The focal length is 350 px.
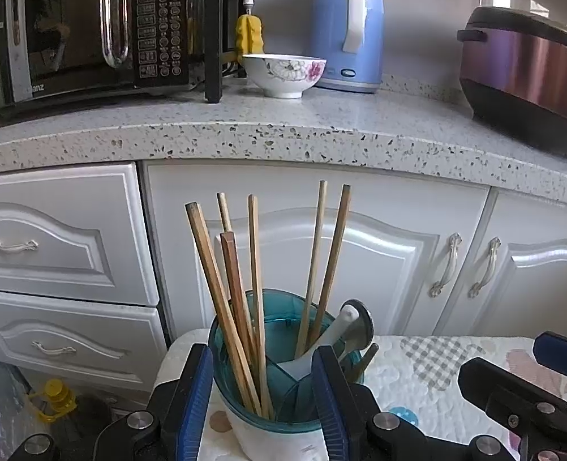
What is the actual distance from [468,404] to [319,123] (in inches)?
14.68

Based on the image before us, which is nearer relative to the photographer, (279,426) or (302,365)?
(279,426)

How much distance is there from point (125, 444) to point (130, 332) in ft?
1.559

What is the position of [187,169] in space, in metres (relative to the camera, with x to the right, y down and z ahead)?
(-0.110, -0.073, 0.389)

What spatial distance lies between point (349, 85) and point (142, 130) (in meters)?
0.413

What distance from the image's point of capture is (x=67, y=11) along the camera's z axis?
38.2cm

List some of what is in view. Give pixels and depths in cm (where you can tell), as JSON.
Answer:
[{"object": "blue kettle", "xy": [347, 31], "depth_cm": 51.5}, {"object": "speckled counter", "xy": [265, 136], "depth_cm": 35.3}, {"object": "flowered bowl", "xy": [285, 73], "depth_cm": 44.7}, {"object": "rice cooker", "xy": [542, 73]}, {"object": "white floral utensil holder", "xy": [276, 442], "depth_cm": 22.3}, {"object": "microwave", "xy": [78, 17], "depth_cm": 37.9}]

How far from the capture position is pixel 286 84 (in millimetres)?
463

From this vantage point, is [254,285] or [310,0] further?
[310,0]

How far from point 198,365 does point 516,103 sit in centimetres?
57.6

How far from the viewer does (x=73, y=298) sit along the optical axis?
1.529 feet

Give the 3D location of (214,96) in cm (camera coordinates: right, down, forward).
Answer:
(-8.7, -17.9, 43.3)

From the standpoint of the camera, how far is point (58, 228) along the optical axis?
0.403m

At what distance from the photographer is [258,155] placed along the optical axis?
1.193 feet

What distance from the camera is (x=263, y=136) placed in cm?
35.3

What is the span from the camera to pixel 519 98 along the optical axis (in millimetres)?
424

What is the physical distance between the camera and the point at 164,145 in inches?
13.97

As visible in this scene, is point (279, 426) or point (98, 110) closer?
point (279, 426)
